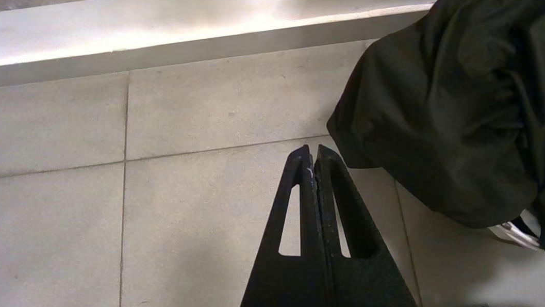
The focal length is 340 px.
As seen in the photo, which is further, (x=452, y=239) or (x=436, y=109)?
(x=452, y=239)

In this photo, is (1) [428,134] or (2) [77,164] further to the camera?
(2) [77,164]

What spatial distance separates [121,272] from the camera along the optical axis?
71.6 cm

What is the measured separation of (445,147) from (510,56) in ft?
0.545

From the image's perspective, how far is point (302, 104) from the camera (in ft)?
2.586

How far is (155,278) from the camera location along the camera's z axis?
0.706 meters

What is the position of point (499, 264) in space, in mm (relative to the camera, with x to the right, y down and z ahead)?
(454, 222, 643)

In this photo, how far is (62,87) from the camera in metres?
0.850

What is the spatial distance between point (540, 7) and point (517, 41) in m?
0.041

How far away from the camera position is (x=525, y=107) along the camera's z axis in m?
0.370

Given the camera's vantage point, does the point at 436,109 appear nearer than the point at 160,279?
Yes

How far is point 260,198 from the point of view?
0.732 m

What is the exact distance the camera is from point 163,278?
27.72 inches

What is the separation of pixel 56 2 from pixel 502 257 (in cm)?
97.8

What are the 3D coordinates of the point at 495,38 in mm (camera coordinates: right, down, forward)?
(270, -139, 403)

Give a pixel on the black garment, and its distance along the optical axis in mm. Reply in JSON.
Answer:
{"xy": [468, 110], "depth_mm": 353}

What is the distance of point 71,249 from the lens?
0.736 metres

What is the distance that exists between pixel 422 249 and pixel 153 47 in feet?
2.403
